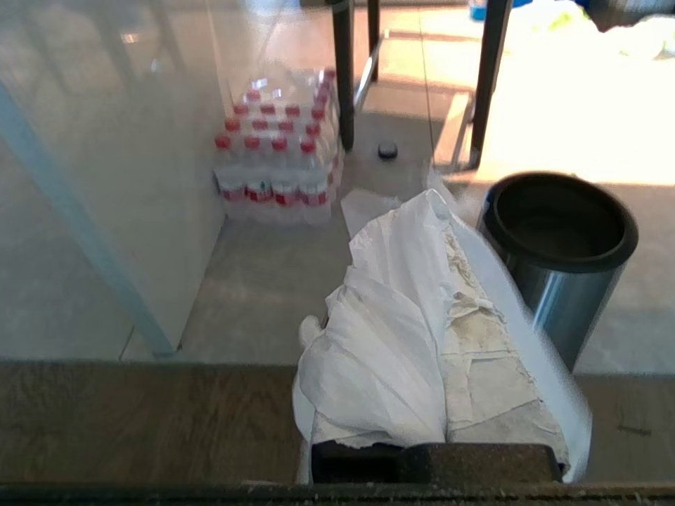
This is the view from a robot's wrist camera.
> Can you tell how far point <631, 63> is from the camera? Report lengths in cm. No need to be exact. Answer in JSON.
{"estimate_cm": 160}
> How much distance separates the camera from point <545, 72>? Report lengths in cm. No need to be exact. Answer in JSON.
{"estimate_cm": 158}
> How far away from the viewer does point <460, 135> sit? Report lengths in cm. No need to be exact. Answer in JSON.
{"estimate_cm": 133}
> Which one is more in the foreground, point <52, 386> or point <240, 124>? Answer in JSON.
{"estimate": "point <52, 386>"}
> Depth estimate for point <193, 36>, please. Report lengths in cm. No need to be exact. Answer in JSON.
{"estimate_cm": 93}
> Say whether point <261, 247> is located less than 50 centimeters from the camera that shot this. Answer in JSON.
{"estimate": false}
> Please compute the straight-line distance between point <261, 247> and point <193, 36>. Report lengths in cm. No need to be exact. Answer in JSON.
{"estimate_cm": 46}
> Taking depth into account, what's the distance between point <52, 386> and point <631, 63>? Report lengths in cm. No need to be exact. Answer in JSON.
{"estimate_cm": 200}
